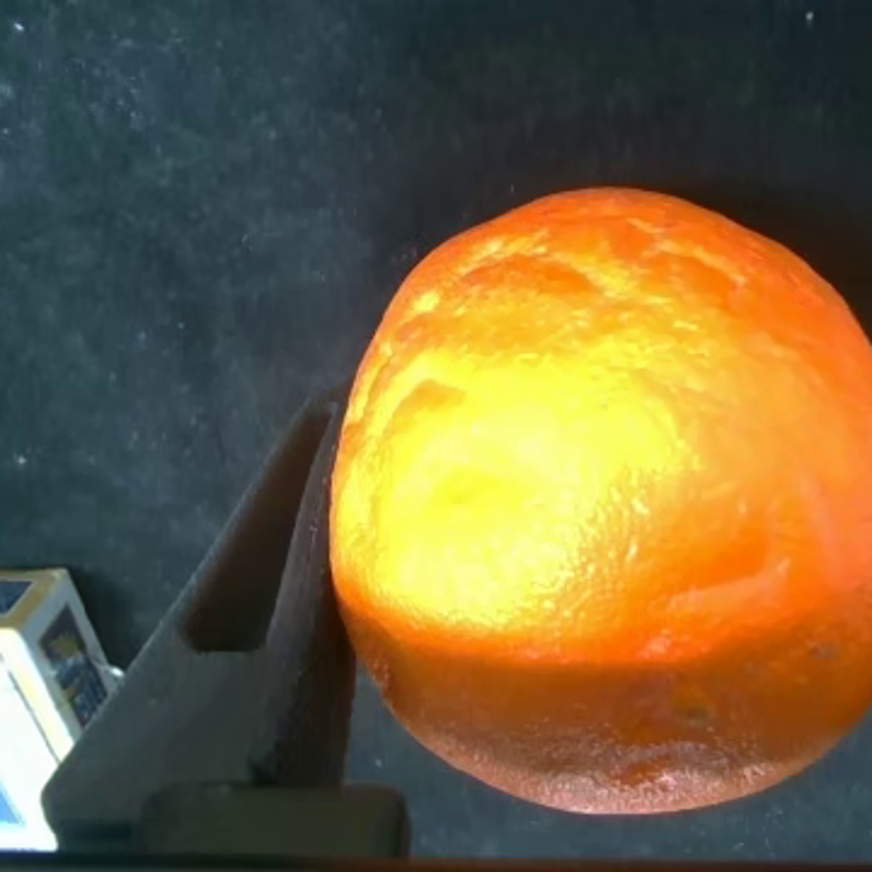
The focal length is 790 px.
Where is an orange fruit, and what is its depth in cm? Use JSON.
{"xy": [628, 521], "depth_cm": 7.4}
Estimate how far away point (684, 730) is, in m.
0.081
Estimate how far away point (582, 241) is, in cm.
9.0
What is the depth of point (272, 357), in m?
0.131
